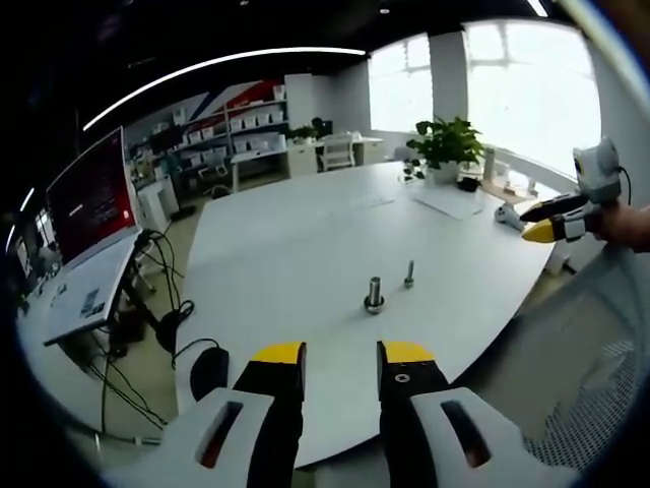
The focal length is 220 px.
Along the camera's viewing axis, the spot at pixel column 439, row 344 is 0.28 m out.
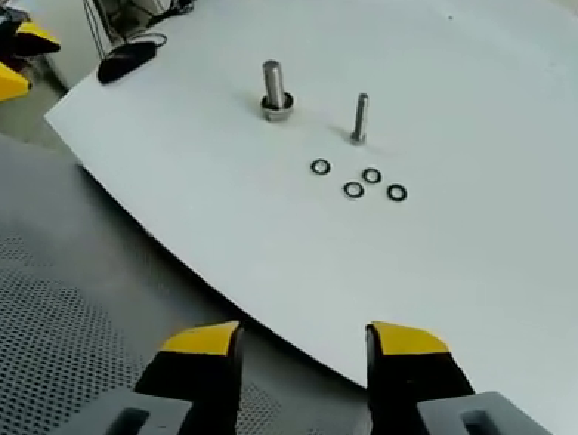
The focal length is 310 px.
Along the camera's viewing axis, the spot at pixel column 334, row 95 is 0.34 m out.
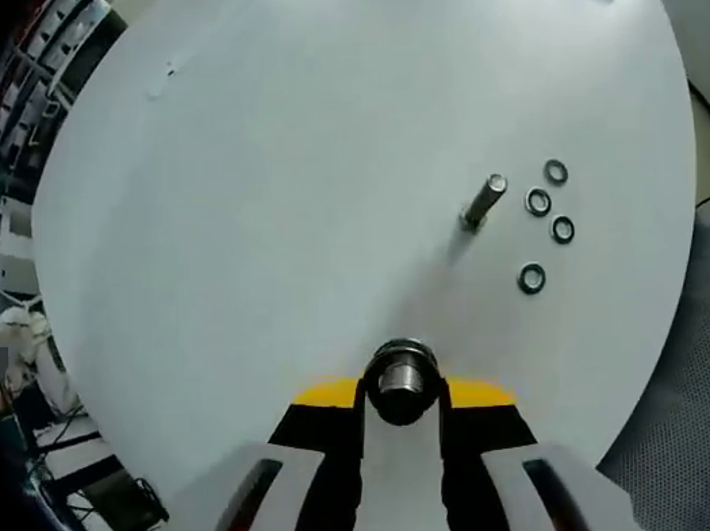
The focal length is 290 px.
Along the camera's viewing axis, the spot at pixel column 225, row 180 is 0.20 m out.
